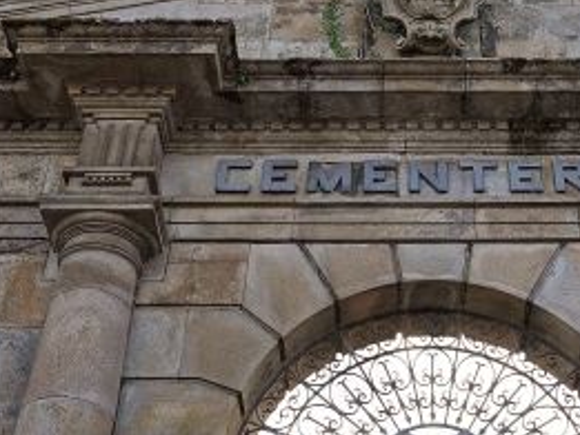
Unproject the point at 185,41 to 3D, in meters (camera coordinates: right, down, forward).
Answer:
(-0.62, -1.06, 7.50)

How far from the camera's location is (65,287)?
6840 mm

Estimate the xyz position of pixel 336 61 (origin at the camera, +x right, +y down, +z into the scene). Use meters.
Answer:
(0.29, -0.98, 7.68)

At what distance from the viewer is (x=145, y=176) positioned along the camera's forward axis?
23.8 feet

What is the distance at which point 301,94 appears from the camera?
7695mm

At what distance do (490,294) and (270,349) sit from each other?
1277 millimetres

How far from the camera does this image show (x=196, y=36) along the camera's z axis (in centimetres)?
749

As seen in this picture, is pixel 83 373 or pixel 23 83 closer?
pixel 83 373

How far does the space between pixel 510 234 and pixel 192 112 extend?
85.0 inches

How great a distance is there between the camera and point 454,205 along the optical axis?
7.32 metres

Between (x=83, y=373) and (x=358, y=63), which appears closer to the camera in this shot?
(x=83, y=373)

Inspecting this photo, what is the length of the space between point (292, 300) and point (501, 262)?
1.22 metres

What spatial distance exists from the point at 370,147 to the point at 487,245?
3.49 ft

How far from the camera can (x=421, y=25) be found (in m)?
8.17

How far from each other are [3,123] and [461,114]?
9.55 ft

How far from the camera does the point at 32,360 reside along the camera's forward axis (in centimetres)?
685

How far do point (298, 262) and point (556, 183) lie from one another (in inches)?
64.9

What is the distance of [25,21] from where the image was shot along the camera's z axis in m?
7.62

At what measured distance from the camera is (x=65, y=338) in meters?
6.60

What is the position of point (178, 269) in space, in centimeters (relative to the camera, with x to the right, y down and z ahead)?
(-63, 30, 718)
